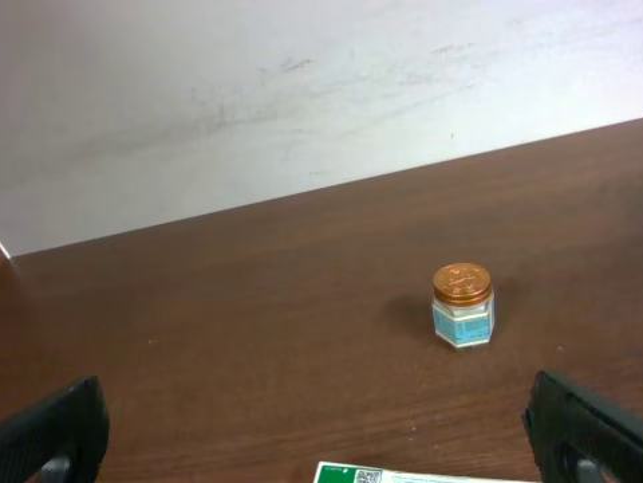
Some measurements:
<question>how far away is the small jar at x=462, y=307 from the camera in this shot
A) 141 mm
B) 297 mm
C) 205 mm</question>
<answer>B</answer>
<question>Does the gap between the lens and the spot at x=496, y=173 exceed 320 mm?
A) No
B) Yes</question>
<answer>B</answer>
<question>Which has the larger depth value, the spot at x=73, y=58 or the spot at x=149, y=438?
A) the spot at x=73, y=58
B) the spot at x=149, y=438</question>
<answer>A</answer>
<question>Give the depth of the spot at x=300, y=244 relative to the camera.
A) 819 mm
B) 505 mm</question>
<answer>B</answer>
